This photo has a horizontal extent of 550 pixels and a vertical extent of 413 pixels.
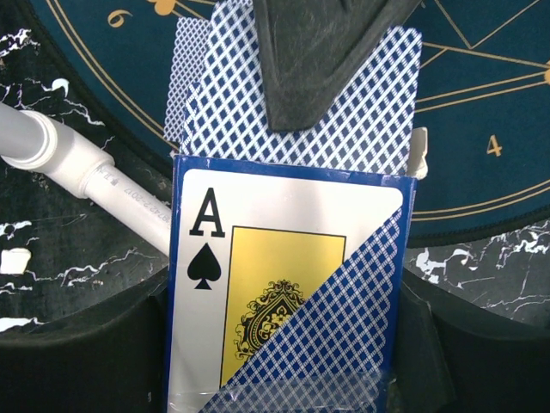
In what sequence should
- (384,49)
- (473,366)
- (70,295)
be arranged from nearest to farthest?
1. (473,366)
2. (384,49)
3. (70,295)

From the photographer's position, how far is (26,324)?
0.26 m

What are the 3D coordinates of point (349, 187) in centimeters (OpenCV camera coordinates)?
(2.0, -0.5, 10.1)

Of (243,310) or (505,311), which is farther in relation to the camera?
(505,311)

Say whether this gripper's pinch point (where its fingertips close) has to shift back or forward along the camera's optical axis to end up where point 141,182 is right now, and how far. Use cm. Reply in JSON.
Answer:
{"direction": "forward", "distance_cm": 11.5}

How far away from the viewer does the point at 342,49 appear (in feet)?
0.31

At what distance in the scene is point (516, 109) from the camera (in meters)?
0.27

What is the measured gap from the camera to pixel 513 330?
65 mm

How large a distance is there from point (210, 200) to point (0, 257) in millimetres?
234

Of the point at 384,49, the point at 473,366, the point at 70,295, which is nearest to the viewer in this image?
the point at 473,366

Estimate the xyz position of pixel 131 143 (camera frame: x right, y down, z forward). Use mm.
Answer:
(-98, -43, 260)

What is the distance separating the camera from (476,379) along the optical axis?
5.9cm

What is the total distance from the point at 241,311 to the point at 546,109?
28.7cm

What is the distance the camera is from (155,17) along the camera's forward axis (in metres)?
0.26

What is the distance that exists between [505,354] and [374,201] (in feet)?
0.18

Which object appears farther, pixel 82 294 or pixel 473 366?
pixel 82 294

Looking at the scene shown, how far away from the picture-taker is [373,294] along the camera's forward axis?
0.10m

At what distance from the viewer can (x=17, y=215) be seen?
0.852ft

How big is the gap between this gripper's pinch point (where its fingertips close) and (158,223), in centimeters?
11.7

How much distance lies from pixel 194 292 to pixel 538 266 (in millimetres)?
273

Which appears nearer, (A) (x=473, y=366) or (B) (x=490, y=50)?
(A) (x=473, y=366)

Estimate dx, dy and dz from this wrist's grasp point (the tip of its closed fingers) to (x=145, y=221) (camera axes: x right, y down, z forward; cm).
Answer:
(-8.4, -1.1, 8.6)

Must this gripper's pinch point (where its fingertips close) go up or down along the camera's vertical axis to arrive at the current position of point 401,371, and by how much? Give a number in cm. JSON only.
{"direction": "down", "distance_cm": 2.4}

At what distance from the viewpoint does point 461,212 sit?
0.864ft

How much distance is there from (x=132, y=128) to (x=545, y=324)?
12.96 inches

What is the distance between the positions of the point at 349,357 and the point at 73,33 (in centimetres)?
27.8

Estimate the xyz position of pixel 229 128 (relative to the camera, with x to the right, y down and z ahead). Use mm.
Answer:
(-12, -21, 104)
